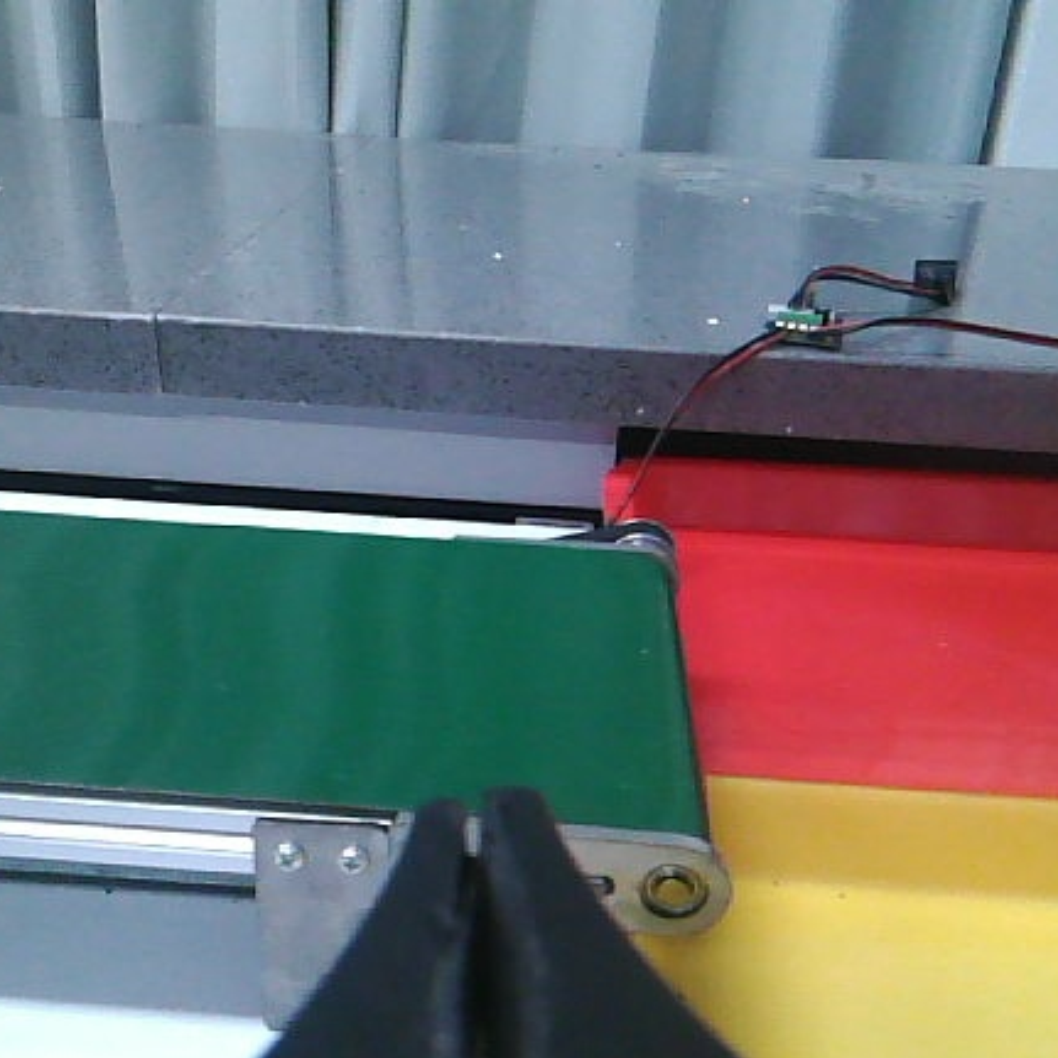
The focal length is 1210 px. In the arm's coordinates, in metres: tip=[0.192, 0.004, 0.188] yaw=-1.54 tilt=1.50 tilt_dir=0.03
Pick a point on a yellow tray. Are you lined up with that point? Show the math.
Yellow tray: pixel (992, 985)
Going straight down, the gripper lands: below the picture
Gap right in the picture ≈ 0.142 m
Gap up in the picture ≈ 0.167 m
Picture right, in the arm's axes = (cos(yaw), sin(yaw)) = (cos(-1.54), sin(-1.54)) = (0.031, -1.000)
Picture up, in the arm's axes = (-sin(yaw), cos(yaw)) = (1.000, 0.031)
Move = gap right × picture right + gap up × picture up = 0.142 × (0.031, -1.000) + 0.167 × (1.000, 0.031) = (0.171, -0.137) m
Target = tip + move = (0.192, 0.004) + (0.171, -0.137) = (0.363, -0.133) m
Length of the move = √(0.171² + (-0.137)²) = 0.219 m
Lined up (within 0.02 m)? 0.219 ≥ 0.02, so no
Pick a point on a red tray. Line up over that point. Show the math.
Red tray: pixel (968, 649)
Going straight down, the gripper lands: below the picture
Gap right in the picture ≈ 0.203 m
Gap up in the picture ≈ 0.348 m
Picture right, in the arm's axes = (cos(yaw), sin(yaw)) = (cos(-1.54), sin(-1.54)) = (0.031, -1.000)
Picture up, in the arm's axes = (-sin(yaw), cos(yaw)) = (1.000, 0.031)
Move = gap right × picture right + gap up × picture up = 0.203 × (0.031, -1.000) + 0.348 × (1.000, 0.031) = (0.354, -0.192) m
Target = tip + move = (0.192, 0.004) + (0.354, -0.192) = (0.546, -0.188) m
Length of the move = √(0.354² + (-0.192)²) = 0.403 m
Already lined up (within 0.02 m)? 0.403 ≥ 0.02, so no
